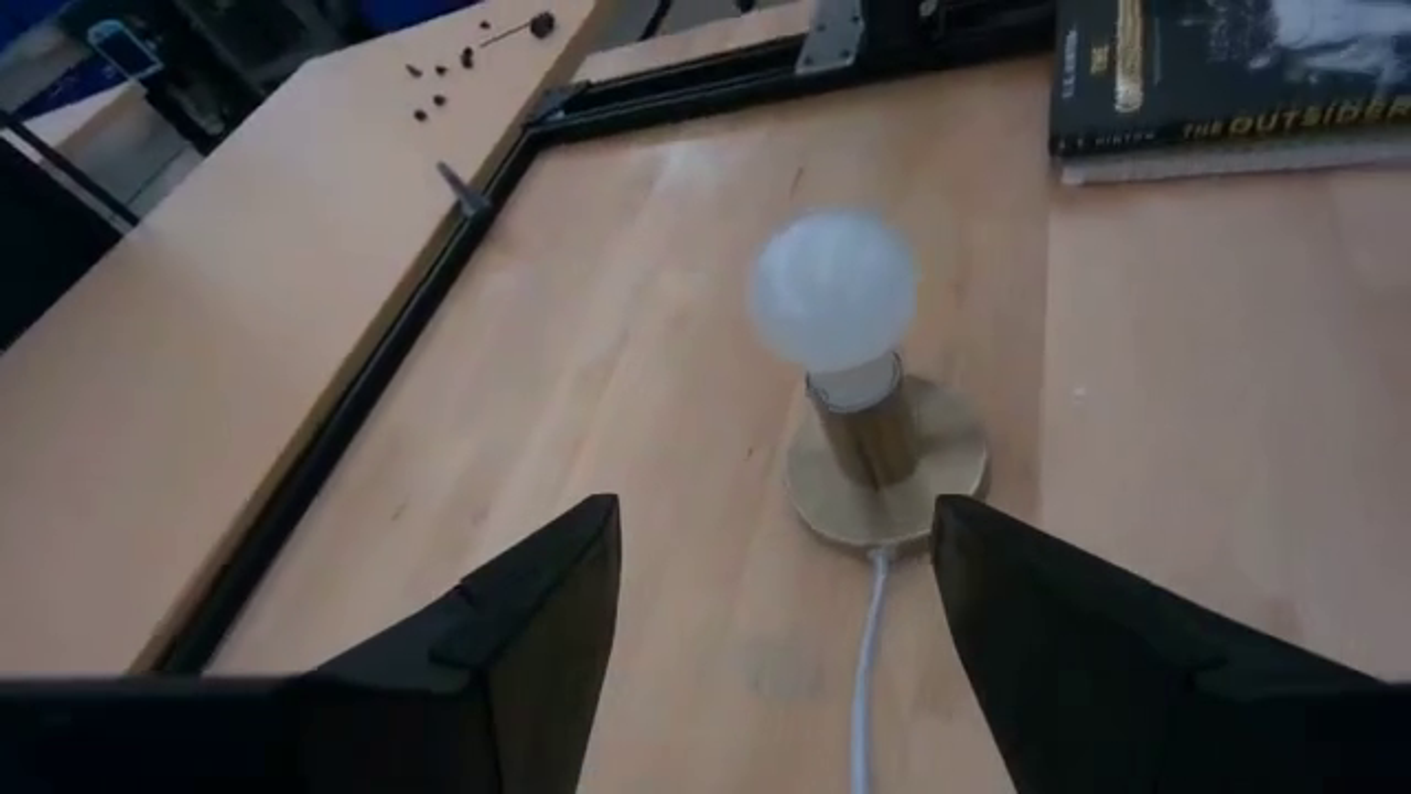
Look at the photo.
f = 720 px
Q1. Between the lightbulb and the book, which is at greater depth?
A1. book

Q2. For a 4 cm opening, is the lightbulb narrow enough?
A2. No.

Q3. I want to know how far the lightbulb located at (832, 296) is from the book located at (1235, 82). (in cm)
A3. 32.2

